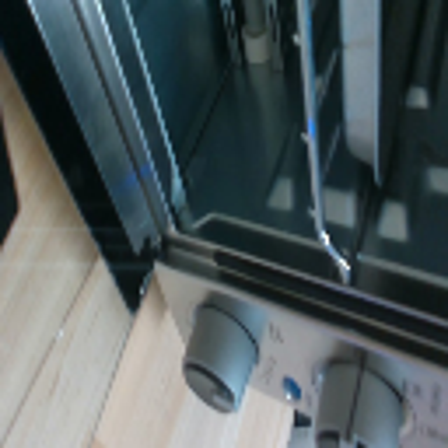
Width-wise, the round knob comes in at 3 cm.
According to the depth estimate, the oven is 21 cm from the camera.
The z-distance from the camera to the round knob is 19 cm.
